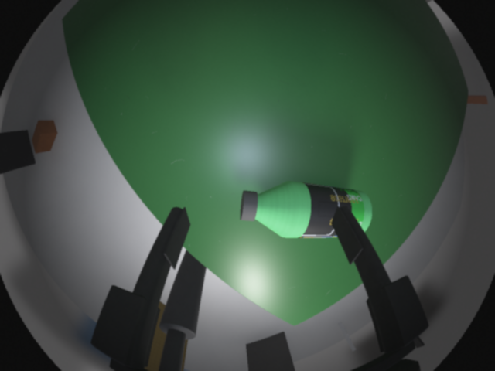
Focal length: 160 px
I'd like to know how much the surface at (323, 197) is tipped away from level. 49 degrees
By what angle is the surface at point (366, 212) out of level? 24 degrees
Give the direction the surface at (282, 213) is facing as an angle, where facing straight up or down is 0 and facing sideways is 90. 31 degrees
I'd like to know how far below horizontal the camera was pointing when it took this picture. 75 degrees
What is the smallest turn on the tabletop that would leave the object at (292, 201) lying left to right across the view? 8 degrees
